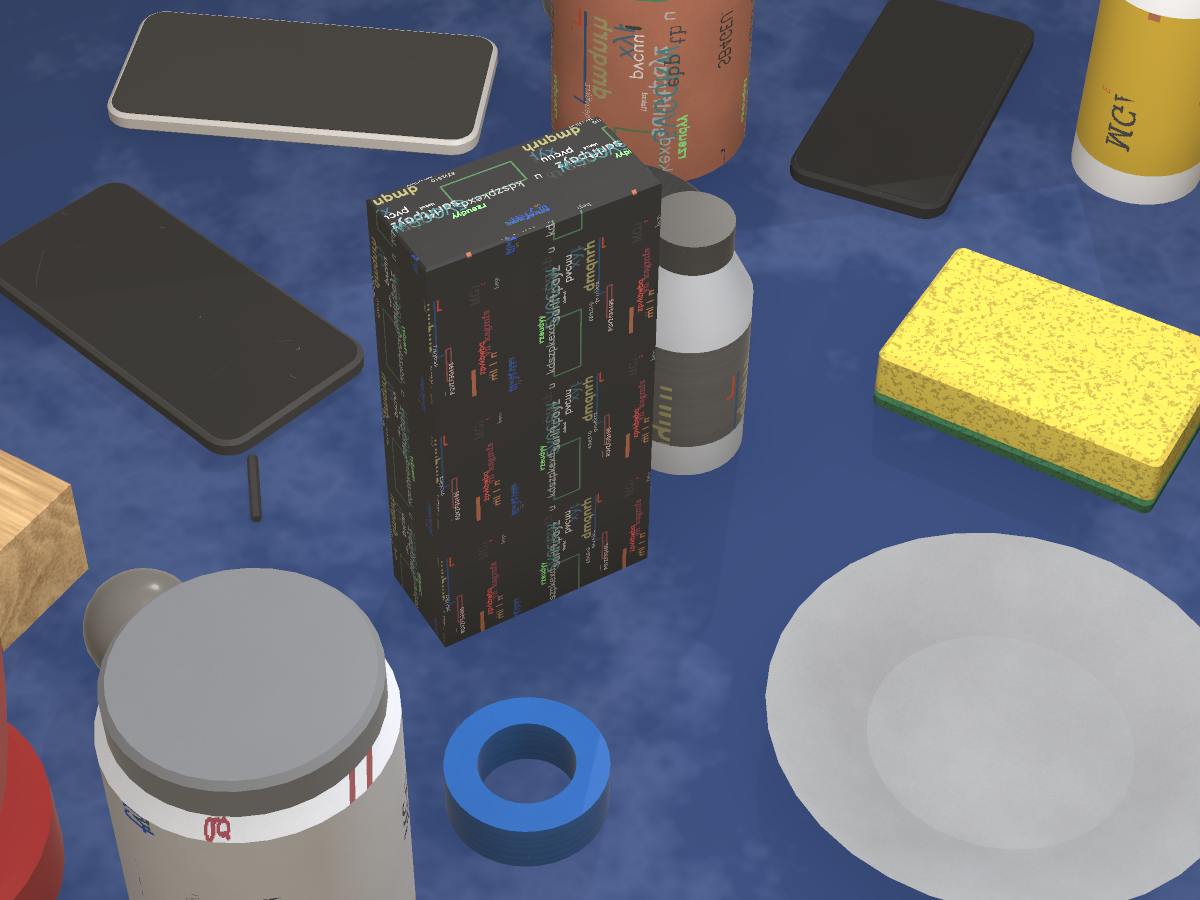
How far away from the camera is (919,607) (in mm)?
838

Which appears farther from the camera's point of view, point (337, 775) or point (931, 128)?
point (931, 128)

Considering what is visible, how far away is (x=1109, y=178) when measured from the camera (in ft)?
3.293

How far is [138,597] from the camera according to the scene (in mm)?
798

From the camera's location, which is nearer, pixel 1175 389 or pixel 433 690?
pixel 433 690

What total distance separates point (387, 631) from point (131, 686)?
7.89 inches

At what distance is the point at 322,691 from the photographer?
647 millimetres

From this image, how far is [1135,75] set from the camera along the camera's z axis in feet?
3.165

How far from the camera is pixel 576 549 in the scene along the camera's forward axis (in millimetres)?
839

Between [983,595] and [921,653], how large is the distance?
0.032 m

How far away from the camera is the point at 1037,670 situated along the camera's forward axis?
0.827 m

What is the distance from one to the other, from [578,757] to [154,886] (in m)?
0.164

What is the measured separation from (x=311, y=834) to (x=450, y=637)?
0.196 meters

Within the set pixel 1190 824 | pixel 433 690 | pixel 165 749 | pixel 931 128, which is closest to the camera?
pixel 165 749

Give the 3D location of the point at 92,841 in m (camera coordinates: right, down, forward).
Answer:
(-0.163, 0.126, 0.778)

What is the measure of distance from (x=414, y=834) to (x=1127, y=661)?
0.249 meters

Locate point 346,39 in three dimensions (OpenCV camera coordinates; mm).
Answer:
(-112, -181, 1067)

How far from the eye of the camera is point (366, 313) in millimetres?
955

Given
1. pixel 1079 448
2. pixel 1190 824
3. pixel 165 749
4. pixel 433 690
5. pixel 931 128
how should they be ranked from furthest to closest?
pixel 931 128 > pixel 1079 448 > pixel 433 690 > pixel 1190 824 > pixel 165 749

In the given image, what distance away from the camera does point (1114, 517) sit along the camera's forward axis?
2.896 feet

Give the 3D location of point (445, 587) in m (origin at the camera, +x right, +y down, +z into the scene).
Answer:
(-0.052, 0.046, 0.813)

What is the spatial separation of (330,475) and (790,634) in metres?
0.188

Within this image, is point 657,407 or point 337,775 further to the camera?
point 657,407
